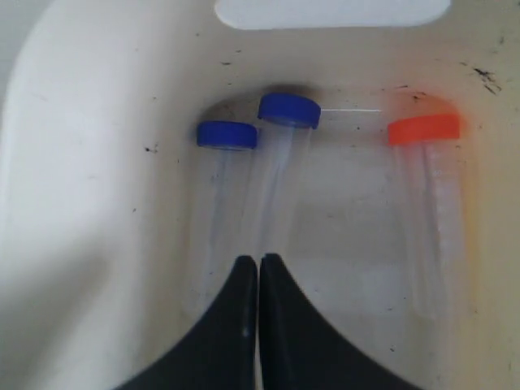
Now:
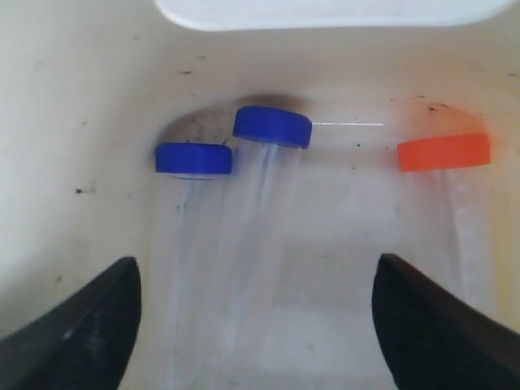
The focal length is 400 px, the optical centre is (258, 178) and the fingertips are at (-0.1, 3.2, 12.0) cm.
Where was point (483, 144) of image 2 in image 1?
[454, 122]
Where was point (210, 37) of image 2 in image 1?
[247, 35]
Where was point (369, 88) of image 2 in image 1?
[363, 78]
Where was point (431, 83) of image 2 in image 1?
[409, 73]
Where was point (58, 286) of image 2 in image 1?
[133, 215]
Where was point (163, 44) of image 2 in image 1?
[214, 39]
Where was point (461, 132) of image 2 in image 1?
[436, 113]
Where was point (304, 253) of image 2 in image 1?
[314, 214]
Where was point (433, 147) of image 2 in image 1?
[414, 124]
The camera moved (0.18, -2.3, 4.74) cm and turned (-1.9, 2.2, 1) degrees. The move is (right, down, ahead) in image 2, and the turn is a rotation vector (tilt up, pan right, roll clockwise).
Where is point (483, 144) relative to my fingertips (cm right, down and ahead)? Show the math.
Match in image 1: (454, 122)
Lens distortion: small
Corrected for the turn = (454, 122) rotated by (1.9, -2.2, -1) degrees = (435, 106)
Parallax in x = 435 - 483 = -48 px
Pixels from centre = 435 - 258 = 177 px
Depth = (focal length * move right - pixels from centre * move ahead) / parallax = (400 * 0.18 - 177 * 4.74) / (-48) = (72 - 838.98) / (-48) = -766.98 / (-48) = 16.0 cm
Right of the camera = (x - centre x) * depth / focal length = (483 - 258) * 16.0 / 400 = 9.0 cm
Down from the camera = (y - centre y) * depth / focal length = (144 - 178) * 16.0 / 400 = -1.4 cm
Offset = (right, down, depth) - fingertips = (9.0, -1.4, 16.0) - (-0.1, 3.2, 12.0) = (9.1, -4.6, 4.0) cm
Would closing now pinch that exact spot? no
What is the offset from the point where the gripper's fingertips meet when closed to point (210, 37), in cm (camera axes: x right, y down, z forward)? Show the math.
Match in image 1: (247, 35)
Lens distortion: small
Corrected for the turn = (247, 35) rotated by (1.9, -2.2, -1) degrees = (229, 20)
Parallax in x = 229 - 210 = 19 px
Pixels from centre = 229 - 258 = -29 px
Depth = (focal length * move right - pixels from centre * move ahead) / parallax = (400 * 0.18 - (-29) * 4.74) / 19 = (72 - (-137.46)) / 19 = 209.46 / 19 = 11.0 cm
Right of the camera = (x - centre x) * depth / focal length = (210 - 258) * 11.0 / 400 = -1.3 cm
Down from the camera = (y - centre y) * depth / focal length = (37 - 178) * 11.0 / 400 = -3.9 cm
Offset = (right, down, depth) - fingertips = (-1.3, -3.9, 11.0) - (-0.1, 3.2, 12.0) = (-1.2, -7.1, -1.0) cm
Would closing now pinch that exact spot? no
